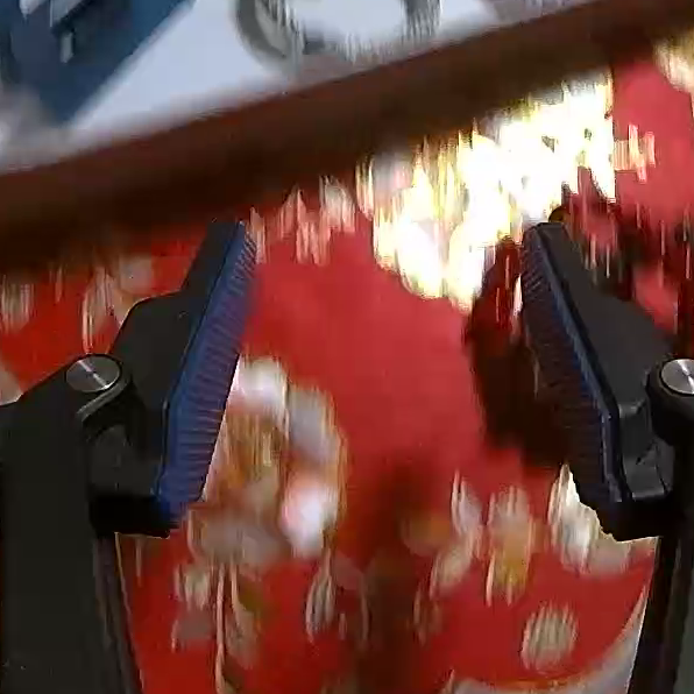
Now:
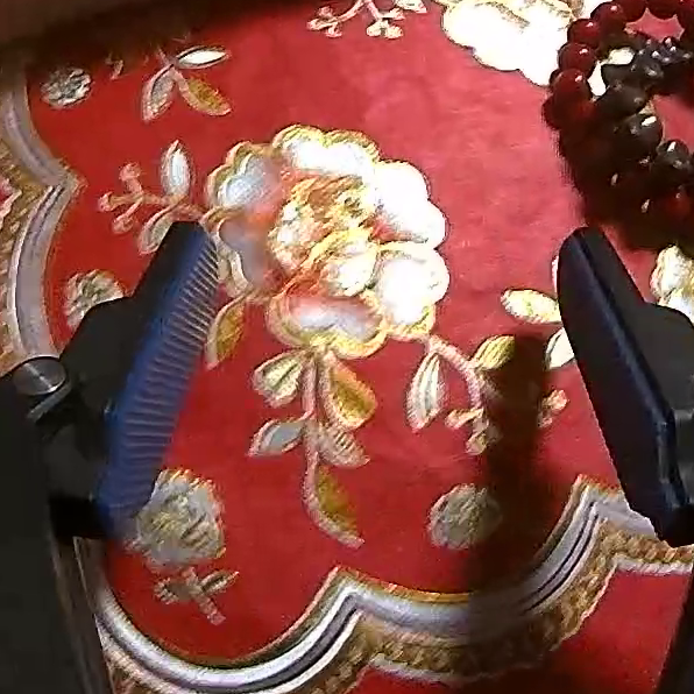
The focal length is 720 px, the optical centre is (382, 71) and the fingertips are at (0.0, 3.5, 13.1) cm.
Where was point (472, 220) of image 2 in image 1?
[376, 450]
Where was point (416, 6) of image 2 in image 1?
[346, 220]
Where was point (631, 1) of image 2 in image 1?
[569, 206]
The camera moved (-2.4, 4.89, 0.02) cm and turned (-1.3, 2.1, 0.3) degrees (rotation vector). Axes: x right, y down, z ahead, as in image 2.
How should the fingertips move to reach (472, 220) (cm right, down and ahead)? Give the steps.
Match in image 1: (376, 450)
Lens distortion: too large to triangulate
Depth by eye ≈ 14.3 cm
Right of the camera = (x − centre x) × depth / focal length = (472 − 382) × 14.3 / 720 = 1.8 cm
Down from the camera = (y − centre y) × depth / focal length = (220 − 71) × 14.3 / 720 = 3.0 cm
Offset = (right, down, depth) − fingertips = (1.8, 3.0, 14.3) − (0.0, 3.5, 13.1) = (1.8, -0.5, 1.2) cm
If I closed now, would that point be between the fingertips? maybe
